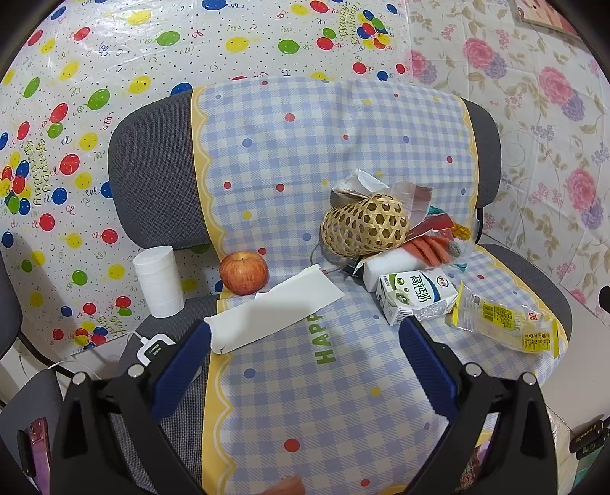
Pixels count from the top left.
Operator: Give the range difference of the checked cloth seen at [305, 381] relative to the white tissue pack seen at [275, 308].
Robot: Something like -106 millimeters.
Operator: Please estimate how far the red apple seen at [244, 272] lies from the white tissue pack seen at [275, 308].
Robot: approx 75 millimeters
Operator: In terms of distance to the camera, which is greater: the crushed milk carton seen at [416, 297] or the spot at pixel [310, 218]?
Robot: The spot at pixel [310, 218] is further.
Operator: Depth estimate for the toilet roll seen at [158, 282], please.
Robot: I'd estimate 316 millimeters.
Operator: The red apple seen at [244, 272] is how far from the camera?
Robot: Maybe 363 millimeters.
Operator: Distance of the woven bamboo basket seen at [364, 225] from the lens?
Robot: Maybe 280 millimeters.
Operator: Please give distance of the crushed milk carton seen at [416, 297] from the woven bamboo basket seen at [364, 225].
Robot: About 126 millimeters.
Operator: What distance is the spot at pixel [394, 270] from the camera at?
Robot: Around 322 millimeters.
